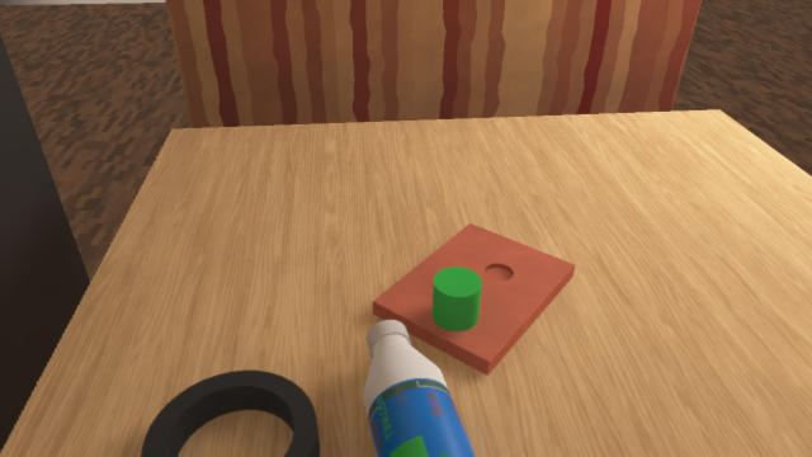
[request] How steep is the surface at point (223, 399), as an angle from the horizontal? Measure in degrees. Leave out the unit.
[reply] 90
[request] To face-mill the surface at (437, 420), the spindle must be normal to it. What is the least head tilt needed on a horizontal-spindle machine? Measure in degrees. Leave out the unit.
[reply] 74
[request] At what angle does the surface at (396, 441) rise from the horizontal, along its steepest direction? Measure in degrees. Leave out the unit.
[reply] 41
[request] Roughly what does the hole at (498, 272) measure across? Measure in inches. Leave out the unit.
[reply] 1
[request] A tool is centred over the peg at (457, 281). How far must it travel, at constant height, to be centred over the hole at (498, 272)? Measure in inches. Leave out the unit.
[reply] 3
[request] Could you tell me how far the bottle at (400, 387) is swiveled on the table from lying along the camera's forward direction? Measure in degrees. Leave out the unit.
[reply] 15
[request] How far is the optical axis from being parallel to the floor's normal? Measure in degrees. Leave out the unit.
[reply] 56
